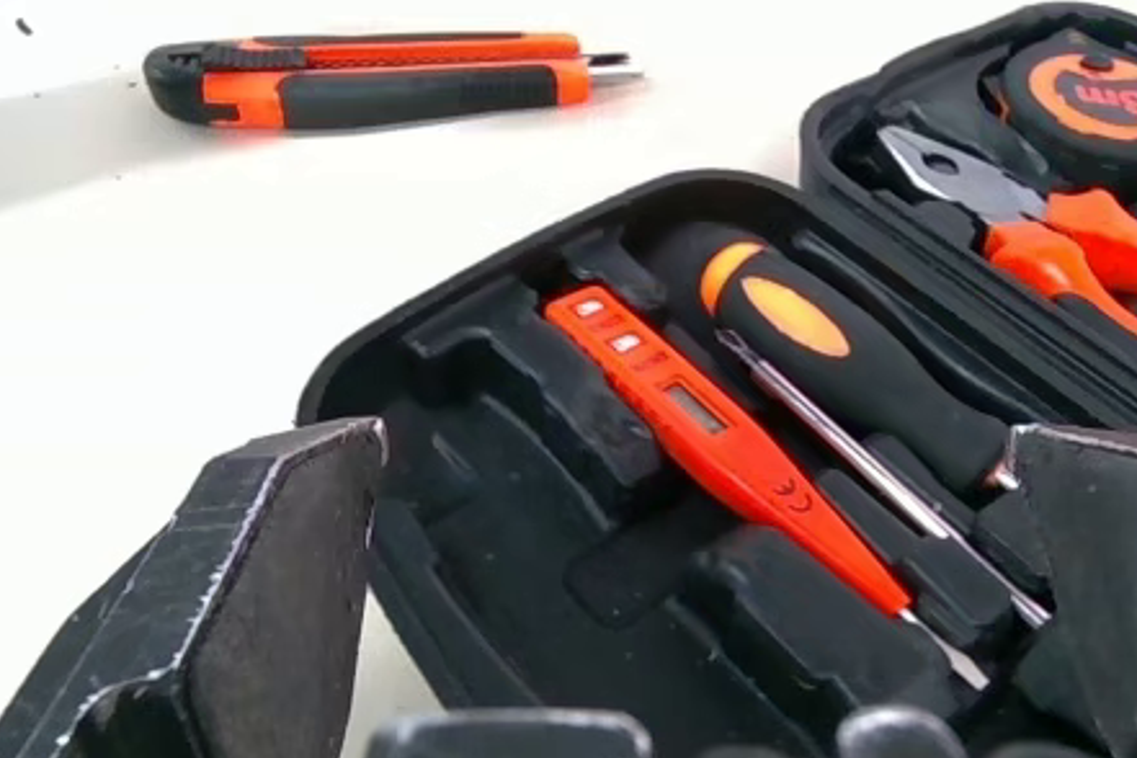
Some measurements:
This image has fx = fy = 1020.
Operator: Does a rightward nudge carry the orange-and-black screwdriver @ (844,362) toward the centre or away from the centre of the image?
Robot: Away from the centre.
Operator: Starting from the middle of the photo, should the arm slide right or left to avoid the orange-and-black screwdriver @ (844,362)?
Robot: Left.
